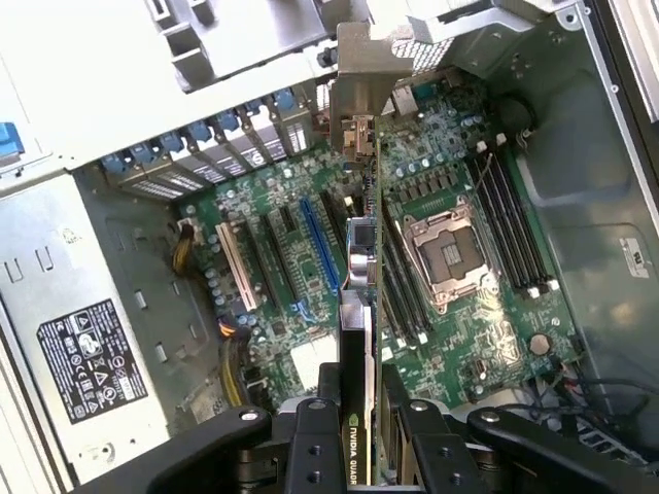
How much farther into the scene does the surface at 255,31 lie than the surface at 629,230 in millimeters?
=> approximately 120 millimeters
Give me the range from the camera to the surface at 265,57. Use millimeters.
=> approximately 405 millimeters
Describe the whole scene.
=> A black gripper holds a graphics card upright above the inside of an open computer case. Below it is a green motherboard with a CPU socket, long black memory slots and several expansion slots, one of them blue. Grey metal walls surround the board, and cables run along the lower edges.
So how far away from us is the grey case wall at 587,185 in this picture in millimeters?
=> approximately 311 millimeters
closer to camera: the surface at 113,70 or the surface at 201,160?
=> the surface at 201,160
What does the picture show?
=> It shows a gripper holding a graphics card over the green motherboard of an open desktop computer.
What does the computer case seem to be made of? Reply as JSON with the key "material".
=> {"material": "metal"}
